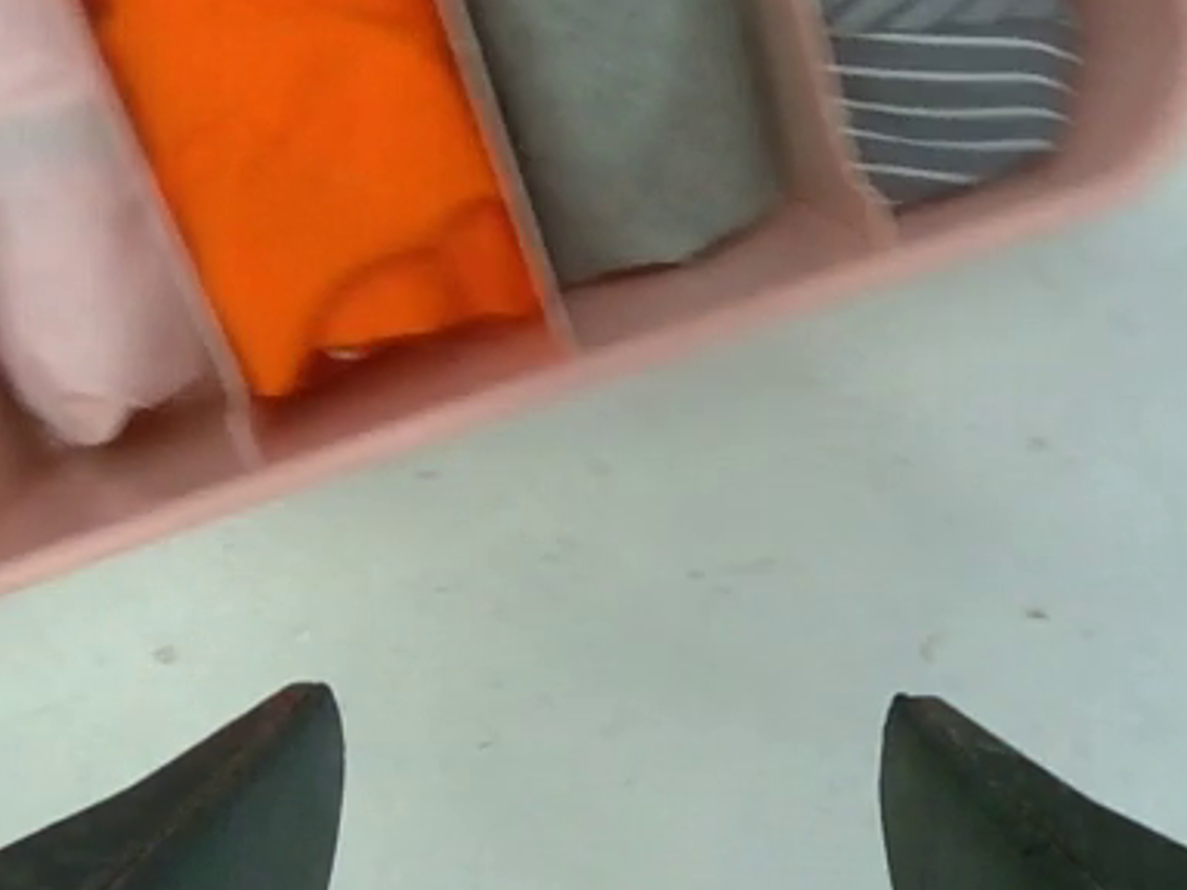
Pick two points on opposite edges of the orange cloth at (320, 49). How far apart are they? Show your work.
Physical size ≈ 5.4 cm
Edge pixels: (133, 115), (434, 9)
Size in the image = √((434 − 133)² + (115 − 9)²) = 319 px
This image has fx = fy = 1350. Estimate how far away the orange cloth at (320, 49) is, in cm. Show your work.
Distance from the camera = focal length × physical size ÷ size in the image = 1350 × 5.4 ÷ 319 = 22.9 cm
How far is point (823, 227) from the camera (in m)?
0.255
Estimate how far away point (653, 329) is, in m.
0.231
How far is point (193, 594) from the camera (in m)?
0.324
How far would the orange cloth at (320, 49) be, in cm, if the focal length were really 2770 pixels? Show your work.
Distance from the camera = focal length × physical size ÷ size in the image = 2770 × 5.4 ÷ 319 = 46.9 cm
